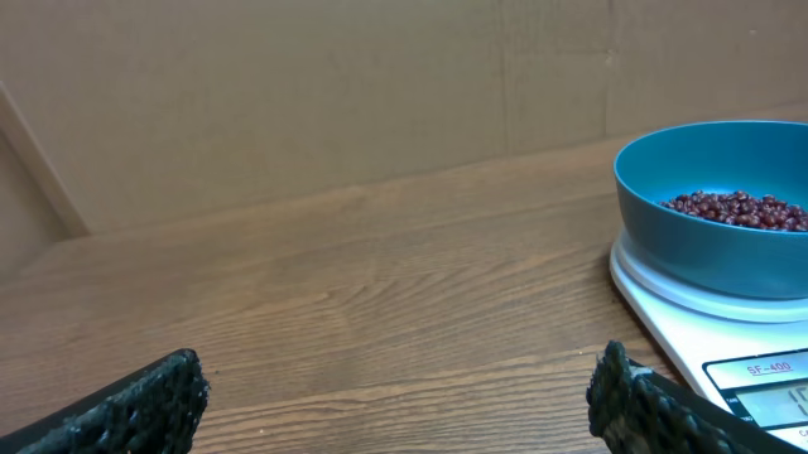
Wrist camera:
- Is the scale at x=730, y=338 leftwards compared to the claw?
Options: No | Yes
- No
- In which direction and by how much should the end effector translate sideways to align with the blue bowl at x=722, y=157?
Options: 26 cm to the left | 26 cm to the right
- 26 cm to the right
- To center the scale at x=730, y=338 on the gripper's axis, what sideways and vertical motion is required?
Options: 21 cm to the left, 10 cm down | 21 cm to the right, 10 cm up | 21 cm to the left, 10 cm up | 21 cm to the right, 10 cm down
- 21 cm to the right, 10 cm down
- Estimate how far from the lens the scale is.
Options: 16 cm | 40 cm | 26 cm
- 26 cm
